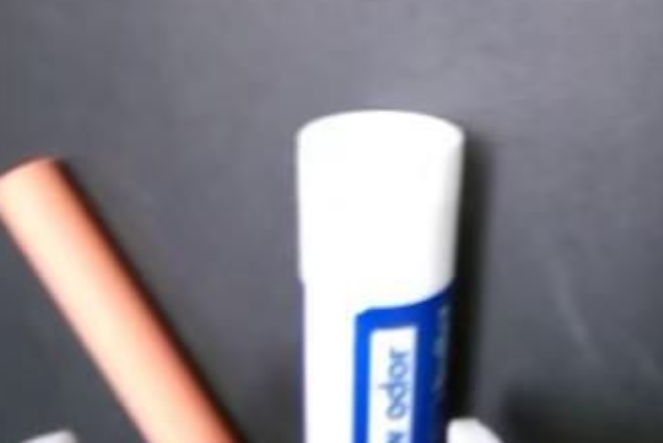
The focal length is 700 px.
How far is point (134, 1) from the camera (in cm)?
9.9
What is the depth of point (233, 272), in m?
0.104
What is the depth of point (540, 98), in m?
0.082
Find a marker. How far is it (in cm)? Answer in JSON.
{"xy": [376, 170], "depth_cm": 7.6}
